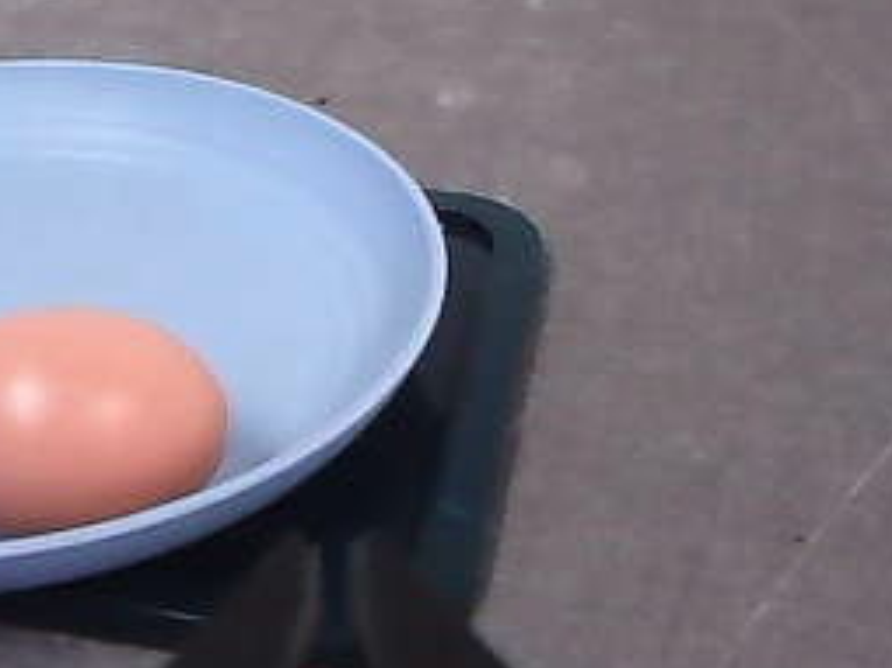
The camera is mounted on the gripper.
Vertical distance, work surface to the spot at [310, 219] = 1.7 cm
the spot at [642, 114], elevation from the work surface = 0.0 cm
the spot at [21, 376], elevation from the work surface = 4.4 cm
